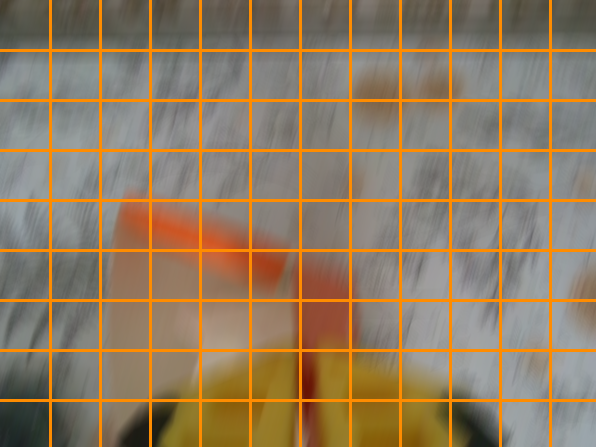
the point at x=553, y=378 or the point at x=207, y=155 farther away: the point at x=207, y=155
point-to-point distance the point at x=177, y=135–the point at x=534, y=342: 25.5 cm
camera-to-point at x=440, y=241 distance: 21.8 cm
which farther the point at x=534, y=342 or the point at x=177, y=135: the point at x=177, y=135
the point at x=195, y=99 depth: 25.9 cm
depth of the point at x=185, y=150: 24.9 cm
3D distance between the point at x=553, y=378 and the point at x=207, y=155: 24.3 cm
